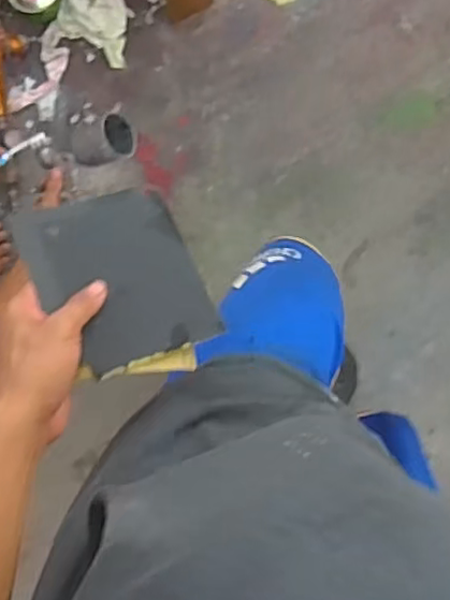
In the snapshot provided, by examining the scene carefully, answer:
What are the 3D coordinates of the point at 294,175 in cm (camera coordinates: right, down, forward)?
(13.2, -23.9, 127.0)

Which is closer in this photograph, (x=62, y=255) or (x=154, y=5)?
(x=62, y=255)

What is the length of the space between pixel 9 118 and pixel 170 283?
0.84 meters

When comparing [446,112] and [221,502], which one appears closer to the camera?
[221,502]

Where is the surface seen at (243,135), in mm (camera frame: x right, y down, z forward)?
(35, -321, 1287)

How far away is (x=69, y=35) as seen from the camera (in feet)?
4.13

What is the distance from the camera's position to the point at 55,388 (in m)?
0.48

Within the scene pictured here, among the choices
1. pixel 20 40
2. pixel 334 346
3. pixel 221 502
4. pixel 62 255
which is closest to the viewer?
pixel 221 502

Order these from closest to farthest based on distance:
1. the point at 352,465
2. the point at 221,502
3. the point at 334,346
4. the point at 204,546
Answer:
the point at 204,546 → the point at 221,502 → the point at 352,465 → the point at 334,346

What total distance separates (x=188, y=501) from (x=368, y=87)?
3.688 ft

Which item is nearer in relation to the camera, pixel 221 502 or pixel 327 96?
pixel 221 502

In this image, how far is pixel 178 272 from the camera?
1.837ft

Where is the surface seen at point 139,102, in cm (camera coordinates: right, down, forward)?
(-16.9, -38.9, 128.9)

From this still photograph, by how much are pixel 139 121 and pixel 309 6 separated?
1.299 ft

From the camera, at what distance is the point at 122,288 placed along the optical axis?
0.55 m

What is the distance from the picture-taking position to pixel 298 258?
0.80 meters

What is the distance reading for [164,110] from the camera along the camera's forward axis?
1.28 metres

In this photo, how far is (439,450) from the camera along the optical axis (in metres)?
1.31

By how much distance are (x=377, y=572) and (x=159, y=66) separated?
115.5 centimetres

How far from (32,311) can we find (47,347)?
0.127 feet

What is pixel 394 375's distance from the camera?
1.32 metres

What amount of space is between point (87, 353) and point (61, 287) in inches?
2.22

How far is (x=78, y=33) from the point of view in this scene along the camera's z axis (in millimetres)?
1257
